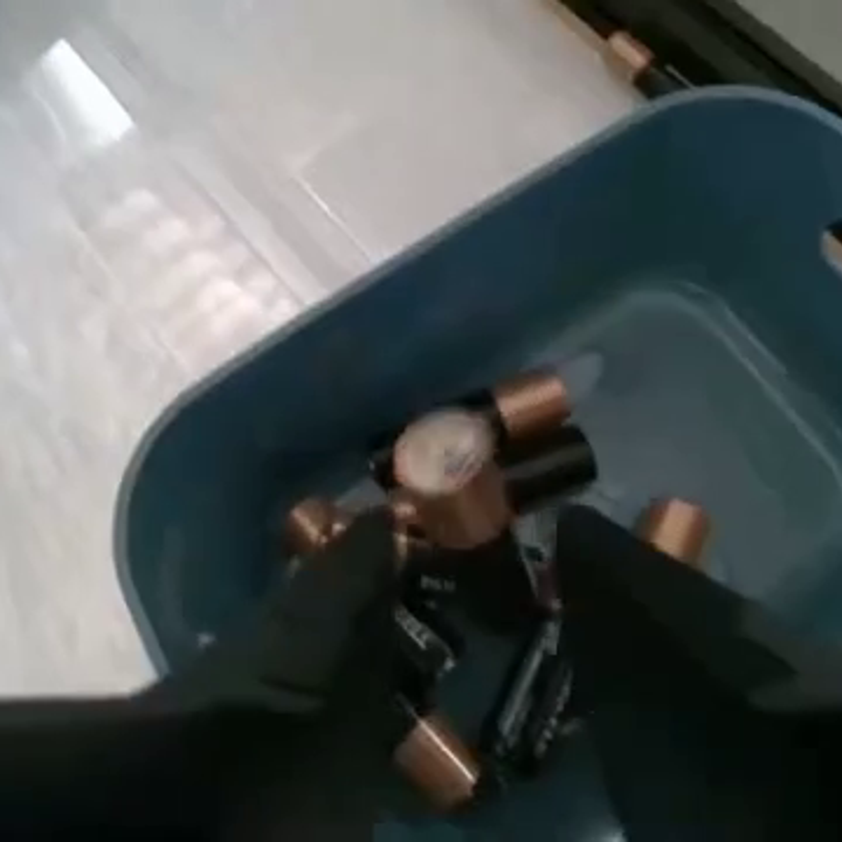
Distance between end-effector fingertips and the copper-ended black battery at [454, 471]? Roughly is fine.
About 5 centimetres.
